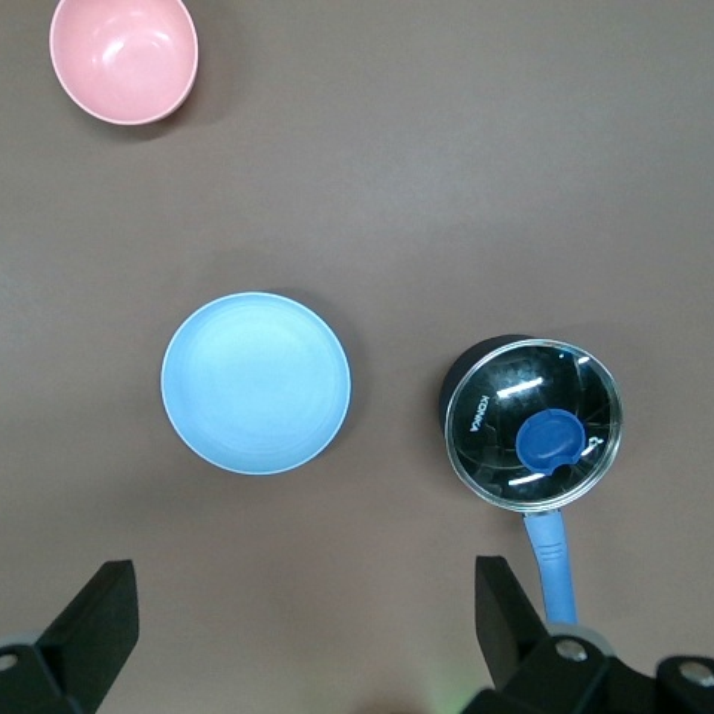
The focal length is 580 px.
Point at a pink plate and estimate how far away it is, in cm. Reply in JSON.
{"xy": [124, 55], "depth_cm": 57.1}
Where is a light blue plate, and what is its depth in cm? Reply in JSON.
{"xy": [256, 372], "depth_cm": 63.2}
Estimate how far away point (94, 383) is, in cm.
63.3
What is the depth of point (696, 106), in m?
0.58
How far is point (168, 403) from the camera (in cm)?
61.3
